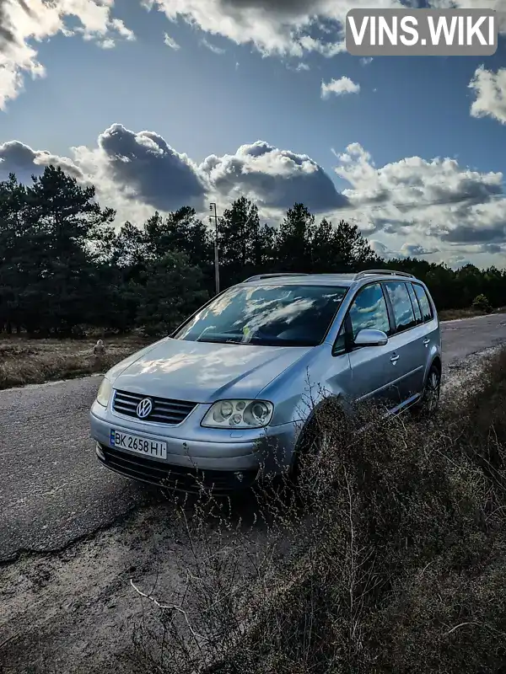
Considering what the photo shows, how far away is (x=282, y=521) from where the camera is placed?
2209 mm

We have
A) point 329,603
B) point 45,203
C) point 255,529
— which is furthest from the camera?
point 45,203

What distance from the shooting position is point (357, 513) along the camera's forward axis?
219cm

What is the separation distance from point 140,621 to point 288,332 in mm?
2385

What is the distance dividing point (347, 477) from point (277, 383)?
1115 mm

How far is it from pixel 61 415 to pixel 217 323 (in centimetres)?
278

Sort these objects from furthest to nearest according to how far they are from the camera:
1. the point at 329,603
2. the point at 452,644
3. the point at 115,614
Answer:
the point at 115,614 > the point at 329,603 > the point at 452,644

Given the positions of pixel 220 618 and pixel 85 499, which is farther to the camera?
pixel 85 499

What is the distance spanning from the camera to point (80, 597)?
2.62 metres

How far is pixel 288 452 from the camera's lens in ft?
10.4

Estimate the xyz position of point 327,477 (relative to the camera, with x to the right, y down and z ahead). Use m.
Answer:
(0.35, 0.66, 2.35)

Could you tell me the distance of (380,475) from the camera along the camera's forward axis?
2.50m

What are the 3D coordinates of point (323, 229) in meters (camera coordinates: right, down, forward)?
(8.25, -12.60, 58.41)

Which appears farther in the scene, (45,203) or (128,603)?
(45,203)

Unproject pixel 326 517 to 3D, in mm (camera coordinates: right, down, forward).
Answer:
(329, 807, 2223)

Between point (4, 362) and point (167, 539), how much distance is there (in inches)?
331

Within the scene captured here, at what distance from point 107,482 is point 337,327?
228cm

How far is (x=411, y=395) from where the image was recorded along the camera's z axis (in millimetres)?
5379

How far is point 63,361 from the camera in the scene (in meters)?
10.3

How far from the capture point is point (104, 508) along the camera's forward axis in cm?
364

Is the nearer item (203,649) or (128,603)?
(203,649)

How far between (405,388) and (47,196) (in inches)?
1922

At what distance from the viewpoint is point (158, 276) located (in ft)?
156
